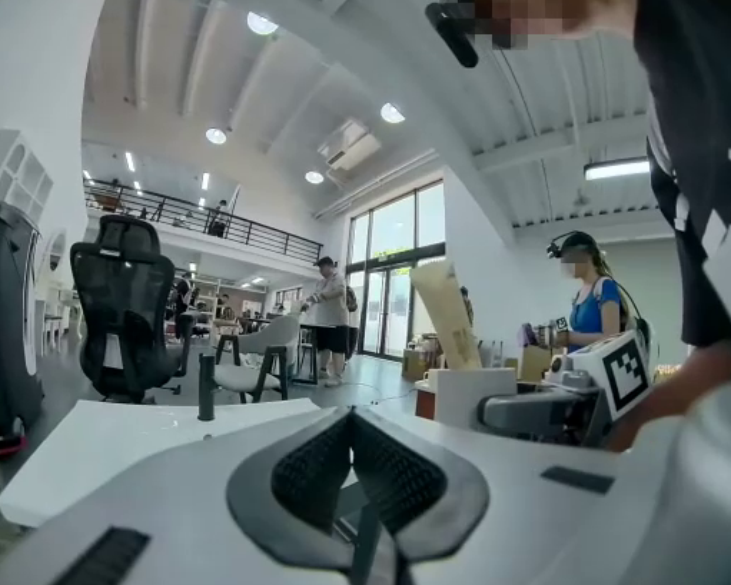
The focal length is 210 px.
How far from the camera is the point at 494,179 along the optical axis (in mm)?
2224

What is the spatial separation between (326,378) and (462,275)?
2.933 m

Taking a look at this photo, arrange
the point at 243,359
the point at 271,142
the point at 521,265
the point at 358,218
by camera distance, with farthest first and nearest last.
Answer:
the point at 358,218 > the point at 271,142 > the point at 521,265 > the point at 243,359

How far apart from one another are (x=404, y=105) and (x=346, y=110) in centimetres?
374.7

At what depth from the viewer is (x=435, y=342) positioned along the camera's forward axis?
3.515m

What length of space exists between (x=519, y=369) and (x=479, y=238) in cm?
231.8

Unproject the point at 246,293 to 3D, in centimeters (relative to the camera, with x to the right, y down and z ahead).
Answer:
(-381.2, 2.6, 635.4)

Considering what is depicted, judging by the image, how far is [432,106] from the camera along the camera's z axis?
132.7cm

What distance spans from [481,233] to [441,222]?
1.163 metres

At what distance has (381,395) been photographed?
231.8 centimetres

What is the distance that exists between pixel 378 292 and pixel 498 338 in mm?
3074

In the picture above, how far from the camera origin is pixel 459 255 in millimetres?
3894

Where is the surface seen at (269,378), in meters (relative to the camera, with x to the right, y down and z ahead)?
(-0.489, 0.441, 0.995)

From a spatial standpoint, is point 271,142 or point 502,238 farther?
point 271,142

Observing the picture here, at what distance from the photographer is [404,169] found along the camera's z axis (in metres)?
4.810

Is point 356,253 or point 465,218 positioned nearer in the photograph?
point 465,218

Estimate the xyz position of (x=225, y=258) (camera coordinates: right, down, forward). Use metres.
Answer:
(-3.572, -0.911, 4.866)

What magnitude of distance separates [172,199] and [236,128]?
2430 millimetres

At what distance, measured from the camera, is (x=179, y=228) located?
3954mm

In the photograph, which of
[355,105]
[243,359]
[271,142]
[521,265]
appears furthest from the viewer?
[271,142]

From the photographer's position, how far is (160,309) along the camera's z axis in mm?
688

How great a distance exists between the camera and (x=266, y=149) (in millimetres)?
5126

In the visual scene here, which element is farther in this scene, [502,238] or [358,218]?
[358,218]
